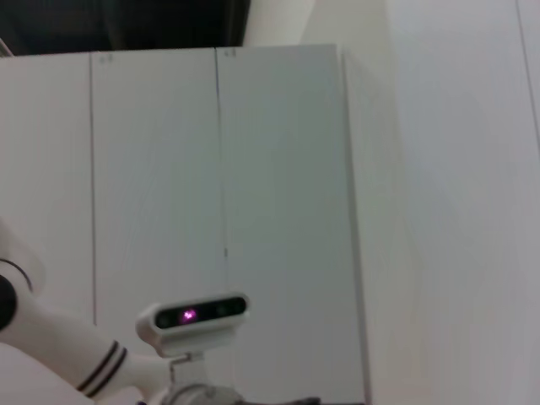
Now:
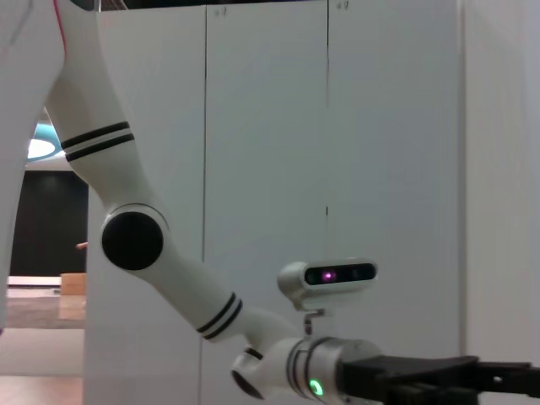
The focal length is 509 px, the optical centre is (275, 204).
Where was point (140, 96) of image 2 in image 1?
[19, 147]
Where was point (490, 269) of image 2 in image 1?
[385, 303]
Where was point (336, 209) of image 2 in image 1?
[236, 254]
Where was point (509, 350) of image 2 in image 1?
[408, 383]
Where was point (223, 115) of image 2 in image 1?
[112, 163]
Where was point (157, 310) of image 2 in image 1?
[44, 380]
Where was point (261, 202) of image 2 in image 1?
[157, 252]
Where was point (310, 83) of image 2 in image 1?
[202, 129]
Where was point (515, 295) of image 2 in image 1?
[408, 327]
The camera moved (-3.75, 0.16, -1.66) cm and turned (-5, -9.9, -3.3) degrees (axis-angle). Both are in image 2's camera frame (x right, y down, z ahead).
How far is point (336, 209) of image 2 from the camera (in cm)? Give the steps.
Same point in image 1: (236, 254)
Lens distortion: small
Without the rotation = (236, 254) rotated by (5, 9.9, 3.3) degrees = (323, 210)
Disparity in x = 323 − 336 = -13 px
Pixels from centre = 323 − 275 = 48 px
Depth = (focal length × move right − pixels from centre × move ahead) ÷ disparity = (509 × (-3.75) − 48 × (-1.66)) ÷ (-13) = (-1908.75 − (-79.68)) ÷ (-13) = -1829.07 ÷ (-13) = 140.7 cm
